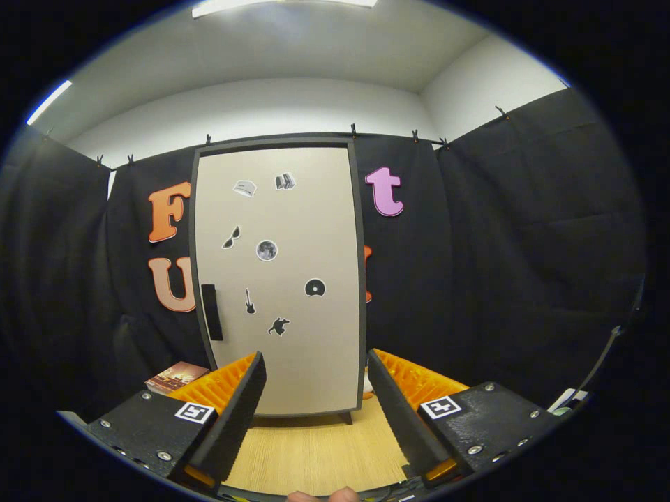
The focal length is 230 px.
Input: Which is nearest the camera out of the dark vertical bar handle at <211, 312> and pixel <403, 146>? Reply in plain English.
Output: The dark vertical bar handle at <211, 312> is the nearer one.
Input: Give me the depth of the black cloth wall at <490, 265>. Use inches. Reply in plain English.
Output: Close to 34.7 in.
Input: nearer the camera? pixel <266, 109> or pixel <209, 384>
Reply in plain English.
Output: Should be pixel <209, 384>.
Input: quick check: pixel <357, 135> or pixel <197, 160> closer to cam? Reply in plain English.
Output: Pixel <197, 160> is nearer.
